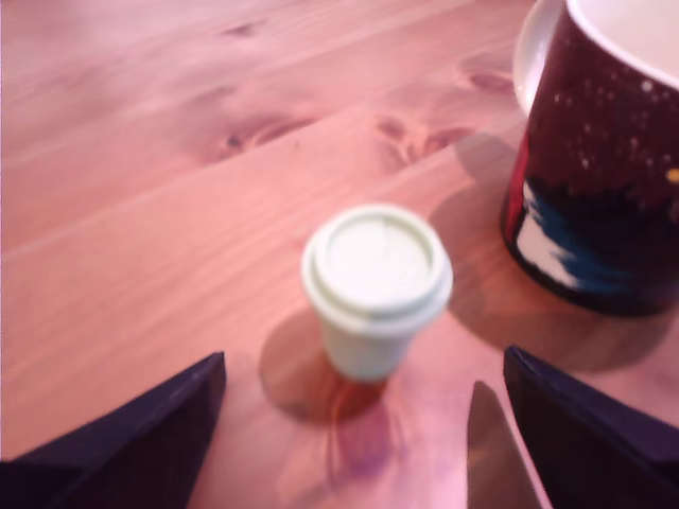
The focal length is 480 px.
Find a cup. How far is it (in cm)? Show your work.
Pixel: (376, 265)
Opposite edges: (317, 311), (450, 265)
Apparent size = sqrt((450 - 317)^2 + (311 - 265)^2) = 141 px
Actual size ≈ 3.4 cm
Depth = focal length * actual size / apparent size = 480 * 3.4 / 141 = 11.6 cm
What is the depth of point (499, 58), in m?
0.258
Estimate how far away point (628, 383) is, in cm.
14.0
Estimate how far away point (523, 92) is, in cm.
18.8
